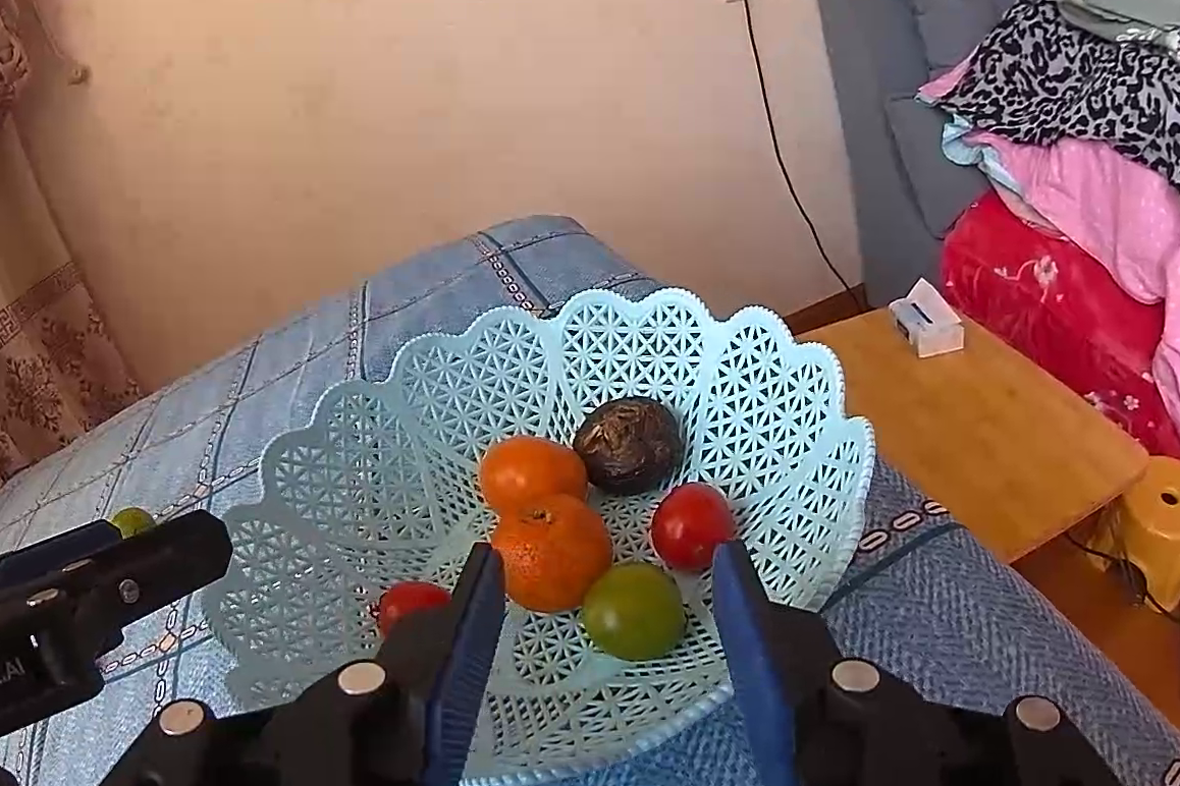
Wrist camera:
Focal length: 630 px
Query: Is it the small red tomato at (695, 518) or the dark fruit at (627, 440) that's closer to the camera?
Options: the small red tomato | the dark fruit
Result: the small red tomato
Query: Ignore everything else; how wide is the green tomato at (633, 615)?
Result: 1 inch.
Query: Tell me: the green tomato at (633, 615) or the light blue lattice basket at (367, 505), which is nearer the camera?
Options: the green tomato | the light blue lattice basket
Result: the green tomato
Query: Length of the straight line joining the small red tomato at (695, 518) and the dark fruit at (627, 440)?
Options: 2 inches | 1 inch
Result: 2 inches
